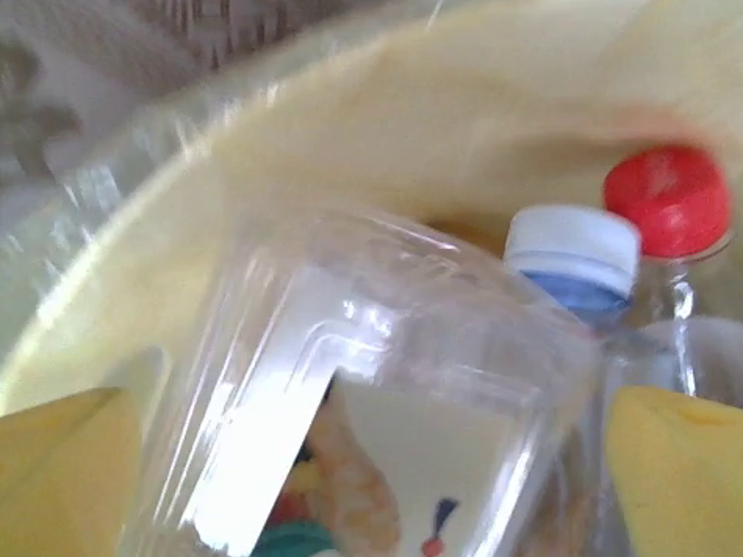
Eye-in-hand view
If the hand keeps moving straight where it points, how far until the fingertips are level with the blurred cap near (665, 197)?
2.7 inches
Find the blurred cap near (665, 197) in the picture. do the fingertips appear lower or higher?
lower
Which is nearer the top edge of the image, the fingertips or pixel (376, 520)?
the fingertips
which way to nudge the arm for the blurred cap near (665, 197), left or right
right
